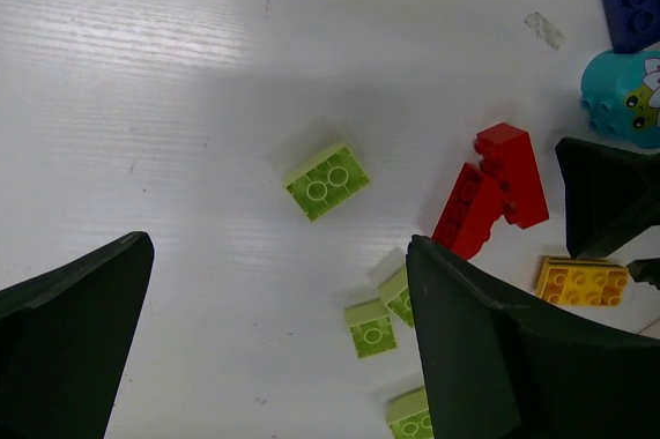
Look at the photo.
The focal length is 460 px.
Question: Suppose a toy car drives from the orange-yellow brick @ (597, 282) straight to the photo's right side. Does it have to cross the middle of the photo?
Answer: No.

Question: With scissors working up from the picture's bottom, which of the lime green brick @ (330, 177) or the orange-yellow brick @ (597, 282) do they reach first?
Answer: The orange-yellow brick.

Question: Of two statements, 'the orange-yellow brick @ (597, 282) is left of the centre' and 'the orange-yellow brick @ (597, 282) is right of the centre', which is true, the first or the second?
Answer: The second.

